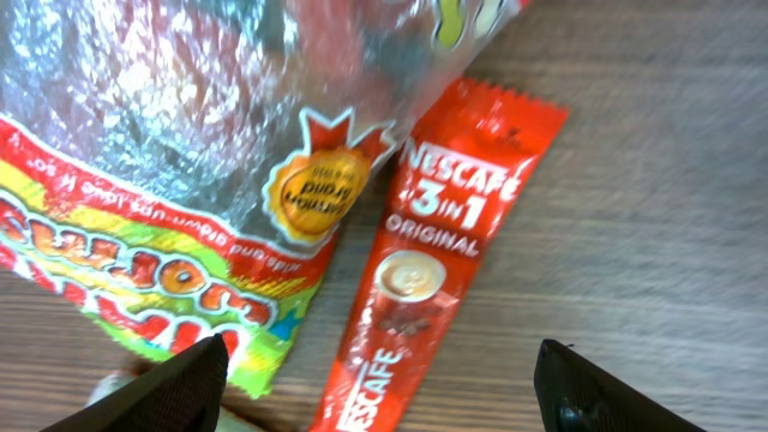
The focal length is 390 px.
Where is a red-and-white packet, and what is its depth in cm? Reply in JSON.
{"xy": [486, 131], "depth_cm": 9.4}
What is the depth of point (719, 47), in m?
0.086
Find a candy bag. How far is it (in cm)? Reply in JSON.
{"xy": [150, 196], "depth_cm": 7.8}
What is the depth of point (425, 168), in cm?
9.8
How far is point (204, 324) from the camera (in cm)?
10.3
